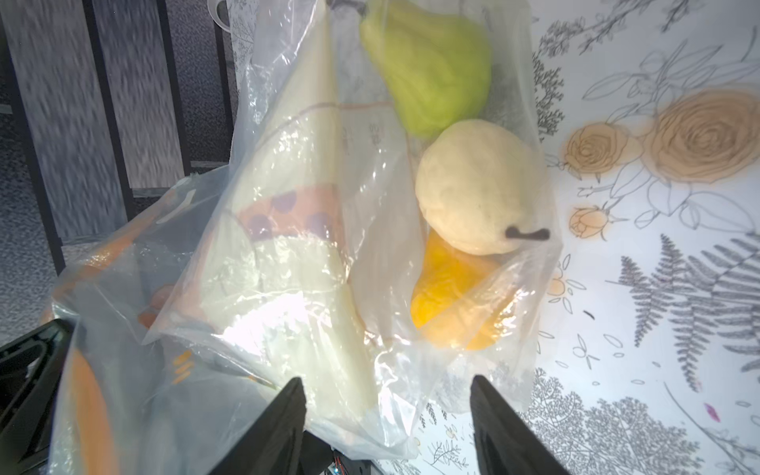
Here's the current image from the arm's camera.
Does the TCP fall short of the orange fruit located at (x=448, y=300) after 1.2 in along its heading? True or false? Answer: True
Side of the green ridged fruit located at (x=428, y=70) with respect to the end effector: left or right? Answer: right
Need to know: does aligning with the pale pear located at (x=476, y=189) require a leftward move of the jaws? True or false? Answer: False
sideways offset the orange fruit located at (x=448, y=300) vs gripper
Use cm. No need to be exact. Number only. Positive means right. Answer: 4
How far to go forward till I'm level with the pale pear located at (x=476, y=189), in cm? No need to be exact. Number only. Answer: 7
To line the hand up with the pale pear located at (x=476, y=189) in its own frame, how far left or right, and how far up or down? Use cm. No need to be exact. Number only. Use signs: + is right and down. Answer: [4, -5]
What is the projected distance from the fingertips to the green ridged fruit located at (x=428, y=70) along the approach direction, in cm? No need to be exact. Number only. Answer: 11
